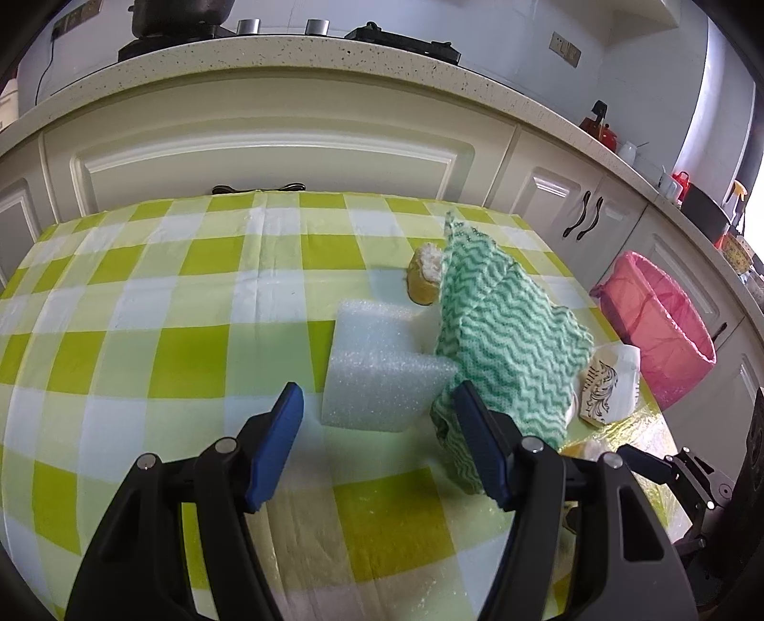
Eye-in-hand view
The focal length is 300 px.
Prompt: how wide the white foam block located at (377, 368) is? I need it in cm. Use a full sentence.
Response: From the image, the width of the white foam block located at (377, 368) is estimated at 5.6 cm.

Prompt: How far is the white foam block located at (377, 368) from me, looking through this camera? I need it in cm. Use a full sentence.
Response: The depth of the white foam block located at (377, 368) is 12.6 cm.

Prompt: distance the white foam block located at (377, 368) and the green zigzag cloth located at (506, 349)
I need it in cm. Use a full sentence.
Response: As the crow flies, the white foam block located at (377, 368) to the green zigzag cloth located at (506, 349) is 5.9 cm.

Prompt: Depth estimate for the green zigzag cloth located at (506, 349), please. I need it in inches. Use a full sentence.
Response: The green zigzag cloth located at (506, 349) is at a depth of 4.9 in.

